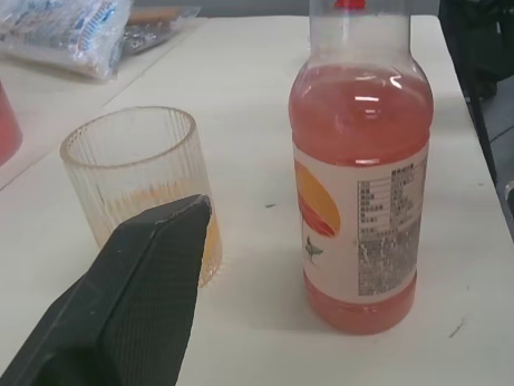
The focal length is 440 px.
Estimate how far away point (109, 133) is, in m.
0.25
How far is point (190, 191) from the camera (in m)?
0.24
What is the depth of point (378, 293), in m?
0.22
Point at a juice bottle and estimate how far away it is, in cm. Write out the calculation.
Pixel: (361, 98)
Opposite edges: (290, 114), (432, 114)
Size in the image = 432 - 290 = 142 px
Physical size ≈ 6.1 cm
Depth = focal length × physical size / size in the image = 440 × 6.1 / 142 = 18.9 cm
